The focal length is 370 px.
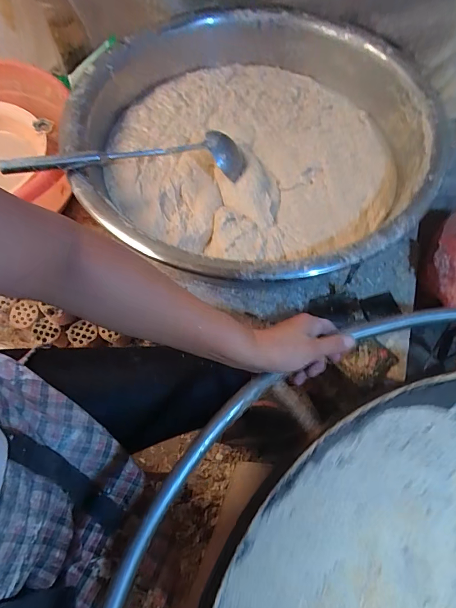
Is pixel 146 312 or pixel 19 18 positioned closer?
pixel 146 312

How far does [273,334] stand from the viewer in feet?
1.304

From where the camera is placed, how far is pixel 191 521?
1030 millimetres

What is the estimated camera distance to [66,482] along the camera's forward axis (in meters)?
0.445

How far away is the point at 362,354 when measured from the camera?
600 millimetres

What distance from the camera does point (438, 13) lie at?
2.066 ft

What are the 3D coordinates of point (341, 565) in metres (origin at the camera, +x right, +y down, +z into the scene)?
(0.099, 0.226, 0.295)

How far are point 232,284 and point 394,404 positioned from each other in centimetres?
37.2

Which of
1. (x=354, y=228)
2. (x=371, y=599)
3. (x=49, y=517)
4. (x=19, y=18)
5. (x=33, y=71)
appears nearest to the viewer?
(x=371, y=599)

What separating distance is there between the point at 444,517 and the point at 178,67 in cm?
90.9

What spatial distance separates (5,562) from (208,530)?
812 millimetres

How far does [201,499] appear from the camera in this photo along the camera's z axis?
1.076 m

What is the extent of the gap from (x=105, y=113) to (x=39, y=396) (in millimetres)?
584

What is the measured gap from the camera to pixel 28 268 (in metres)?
0.339

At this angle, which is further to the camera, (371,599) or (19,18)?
(19,18)

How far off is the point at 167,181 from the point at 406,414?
1.736 ft

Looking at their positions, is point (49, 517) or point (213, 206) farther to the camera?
point (213, 206)

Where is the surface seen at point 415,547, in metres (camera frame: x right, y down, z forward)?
(0.165, 0.213, 0.297)

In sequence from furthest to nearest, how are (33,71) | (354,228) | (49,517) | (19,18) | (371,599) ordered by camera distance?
(19,18), (33,71), (354,228), (49,517), (371,599)

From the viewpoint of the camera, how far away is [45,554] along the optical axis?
0.403 metres

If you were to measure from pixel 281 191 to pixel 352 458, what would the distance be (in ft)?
1.533

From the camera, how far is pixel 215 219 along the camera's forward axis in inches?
23.58

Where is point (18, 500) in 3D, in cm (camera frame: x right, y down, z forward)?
(-20.8, 19.7, 36.2)
